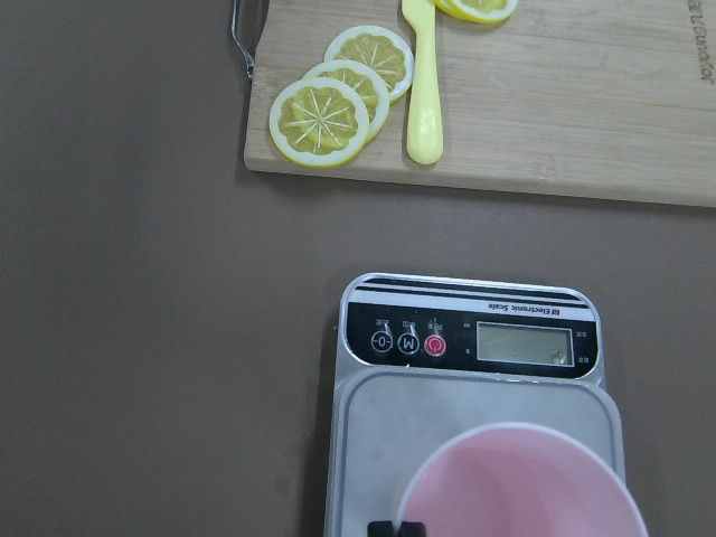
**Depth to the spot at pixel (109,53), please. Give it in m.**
0.337 m

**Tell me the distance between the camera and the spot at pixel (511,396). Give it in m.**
0.262 m

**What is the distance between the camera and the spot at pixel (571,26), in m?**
0.355 m

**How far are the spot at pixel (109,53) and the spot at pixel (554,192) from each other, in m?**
0.301 m

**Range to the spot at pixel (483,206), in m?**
0.330 m

